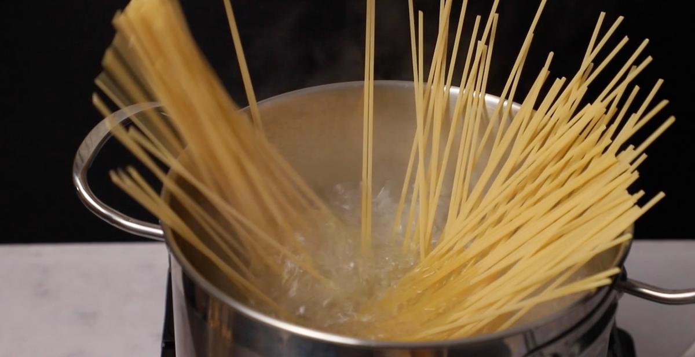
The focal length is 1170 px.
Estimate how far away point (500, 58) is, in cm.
81.6
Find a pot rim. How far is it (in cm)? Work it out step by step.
Pixel: (365, 342)
Opposite edges: (167, 248), (604, 293)
Apparent size = sqrt((604 - 167)**2 + (293 - 248)**2) = 439 px
Actual size ~ 19.1 cm
Distance = focal length * actual size / apparent size = 1170 * 19.1 / 439 = 50.9 cm
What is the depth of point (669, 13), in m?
0.81
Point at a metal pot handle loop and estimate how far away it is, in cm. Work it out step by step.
Pixel: (86, 163)
Opposite edges: (100, 122), (118, 227)
Apparent size = sqrt((118 - 100)**2 + (227 - 122)**2) = 107 px
Actual size ~ 5.5 cm
Distance = focal length * actual size / apparent size = 1170 * 5.5 / 107 = 60.1 cm
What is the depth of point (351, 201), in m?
0.72
